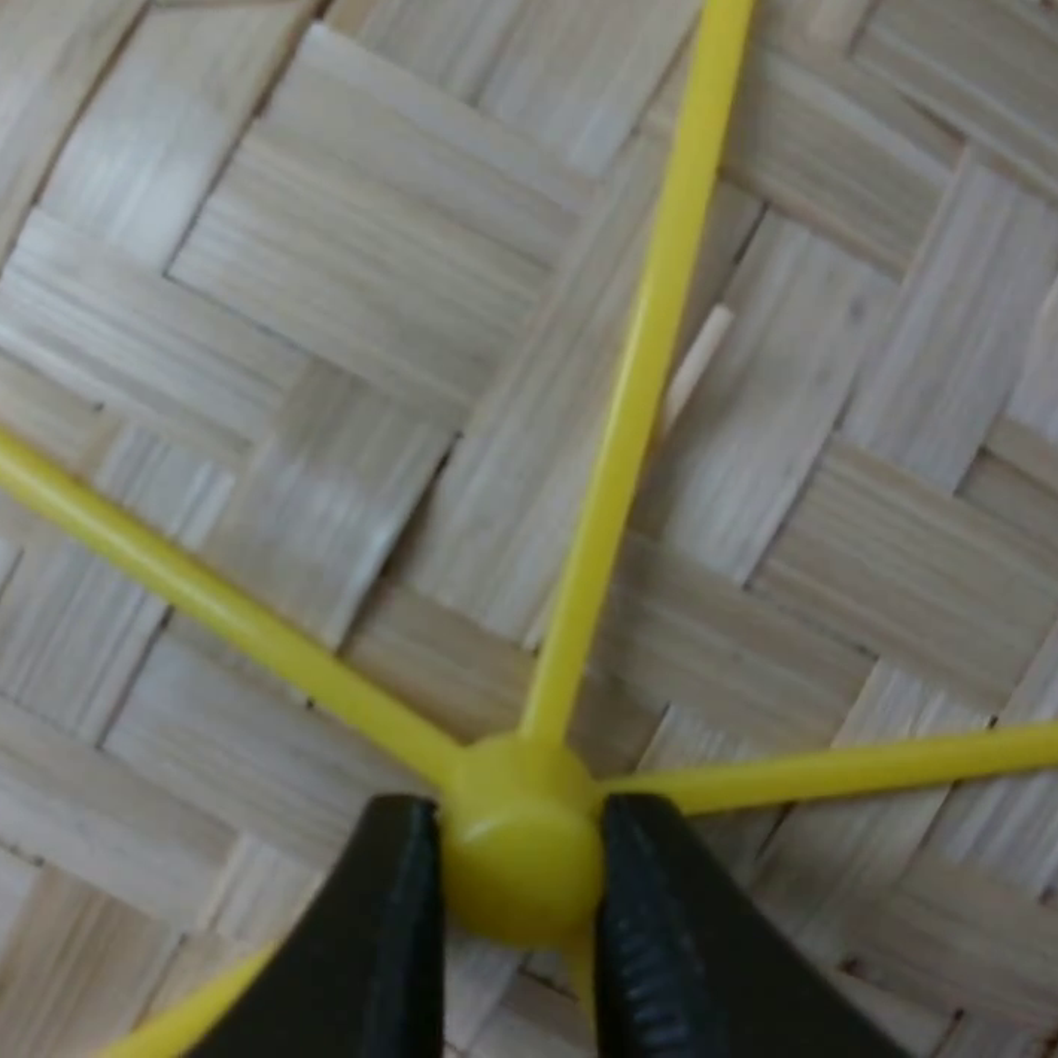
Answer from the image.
(1) I'd like the distance from the camera to the central hub. Measure in centimeters.
Solution: ~10.8cm
(2) How wide should I open the fingers to get around the central hub, in centimeters?
Solution: ~1.3cm
